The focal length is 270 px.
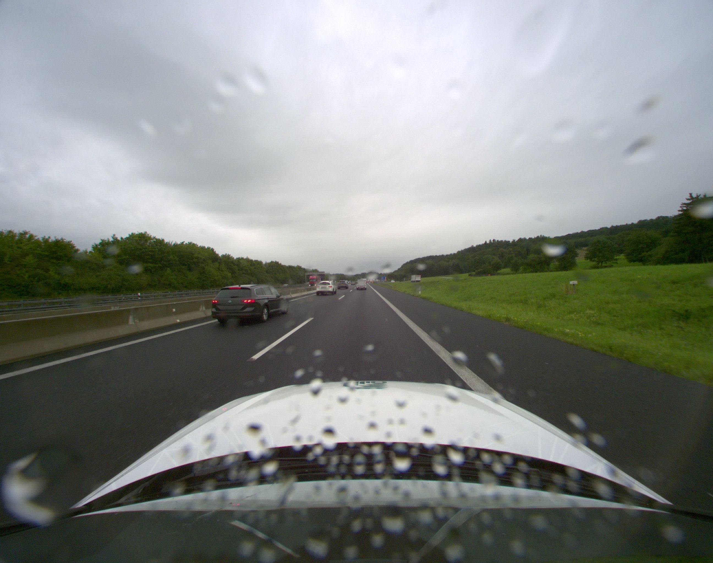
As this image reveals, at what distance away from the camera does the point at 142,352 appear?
19.9 feet

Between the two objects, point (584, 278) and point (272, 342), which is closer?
point (272, 342)

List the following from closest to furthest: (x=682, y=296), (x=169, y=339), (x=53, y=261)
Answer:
(x=169, y=339), (x=682, y=296), (x=53, y=261)

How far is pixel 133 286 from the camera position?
52.6 meters

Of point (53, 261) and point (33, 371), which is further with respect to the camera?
point (53, 261)

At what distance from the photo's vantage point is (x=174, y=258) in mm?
65854

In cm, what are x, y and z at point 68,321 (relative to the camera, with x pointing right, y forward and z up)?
(-722, 657, -101)

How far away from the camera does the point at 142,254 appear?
2306 inches

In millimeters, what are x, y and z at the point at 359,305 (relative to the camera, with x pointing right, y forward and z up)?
(-149, 17247, -1603)

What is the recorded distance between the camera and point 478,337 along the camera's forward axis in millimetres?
6928

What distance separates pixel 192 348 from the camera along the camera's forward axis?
6.29 meters

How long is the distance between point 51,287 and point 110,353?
172ft

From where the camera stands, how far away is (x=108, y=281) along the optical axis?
4785 cm

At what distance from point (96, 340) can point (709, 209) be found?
77.8 meters

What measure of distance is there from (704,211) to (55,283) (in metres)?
108

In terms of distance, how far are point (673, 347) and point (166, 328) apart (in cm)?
1389

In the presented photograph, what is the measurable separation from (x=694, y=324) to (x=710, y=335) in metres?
0.87

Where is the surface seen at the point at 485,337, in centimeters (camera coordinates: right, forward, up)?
(322, 695, -149)

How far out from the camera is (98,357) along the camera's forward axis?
5721 mm

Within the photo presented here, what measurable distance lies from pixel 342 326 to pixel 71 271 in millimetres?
60124

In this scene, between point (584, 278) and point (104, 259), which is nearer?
point (584, 278)

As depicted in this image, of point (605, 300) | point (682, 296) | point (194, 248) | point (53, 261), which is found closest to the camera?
point (682, 296)

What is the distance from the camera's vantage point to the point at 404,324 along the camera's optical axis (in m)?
9.34
